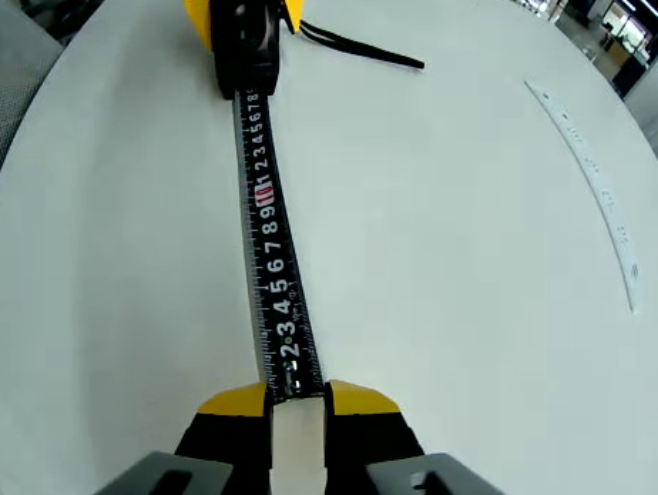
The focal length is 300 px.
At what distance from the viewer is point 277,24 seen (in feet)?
0.484

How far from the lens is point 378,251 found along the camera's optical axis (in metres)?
0.159

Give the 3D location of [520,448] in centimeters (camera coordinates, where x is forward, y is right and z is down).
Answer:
(12.7, 12.3, 12.4)

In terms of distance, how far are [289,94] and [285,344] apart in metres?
0.166

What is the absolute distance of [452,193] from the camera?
18.2cm

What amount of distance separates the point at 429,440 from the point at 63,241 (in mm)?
239

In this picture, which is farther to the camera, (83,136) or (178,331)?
(83,136)

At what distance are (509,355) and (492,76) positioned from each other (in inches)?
11.06

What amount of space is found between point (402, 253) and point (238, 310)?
3.56 inches

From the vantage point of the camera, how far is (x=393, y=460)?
0.059 m

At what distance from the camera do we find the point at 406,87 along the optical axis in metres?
0.216

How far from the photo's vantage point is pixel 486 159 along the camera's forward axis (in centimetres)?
20.0

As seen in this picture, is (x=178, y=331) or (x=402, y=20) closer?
(x=178, y=331)

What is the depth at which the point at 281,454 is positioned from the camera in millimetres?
115

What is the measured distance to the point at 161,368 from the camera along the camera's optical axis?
4.75 inches

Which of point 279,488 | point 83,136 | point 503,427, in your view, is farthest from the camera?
point 83,136

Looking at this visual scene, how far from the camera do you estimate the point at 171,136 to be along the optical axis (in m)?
0.169

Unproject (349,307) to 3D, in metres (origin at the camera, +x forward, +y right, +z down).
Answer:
(0.146, 0.010, 0.029)

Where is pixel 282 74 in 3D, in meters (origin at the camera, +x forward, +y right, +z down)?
(0.202, -0.033, -0.132)

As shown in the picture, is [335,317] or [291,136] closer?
[335,317]

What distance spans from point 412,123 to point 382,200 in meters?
0.075

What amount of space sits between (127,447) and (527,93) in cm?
46.5

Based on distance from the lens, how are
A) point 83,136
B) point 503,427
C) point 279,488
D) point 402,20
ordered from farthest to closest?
point 402,20
point 83,136
point 503,427
point 279,488
